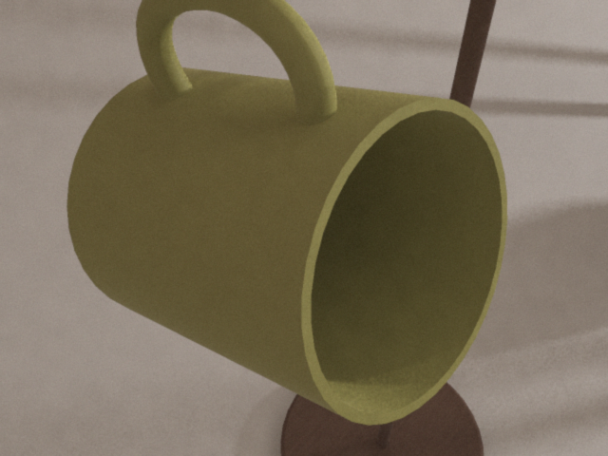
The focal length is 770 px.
Q: what is distance of the surface at [200, 103] to the camera
Use meters. Just the number.
A: 0.215
Q: Judging by depth only, is the surface at [134, 275] nearer to the viewer than the mug located at [255, 200]? Answer yes or no.
A: No.
Q: Is the surface at [295, 424] in front of the surface at [347, 238], as seen from the camera? Answer yes or no.
A: No.
Q: Please give distance of the surface at [135, 69] from the mug located at [255, 200]. Use meters. Just the number.
A: 0.752
Q: How far is it from the surface at [295, 424] over to the surface at [200, 103] in meters? Just the number.
A: 0.431
Q: In terms of distance to the camera, which is greater: the surface at [386, 190] or the surface at [400, 435]?
A: surface at [400, 435]
Q: What's the depth to the surface at [135, 69] in meters? Just the number.
A: 0.890
Q: What is the true 3D distance from the surface at [400, 435] to the surface at [134, 275] in meters? Just the number.
A: 0.425
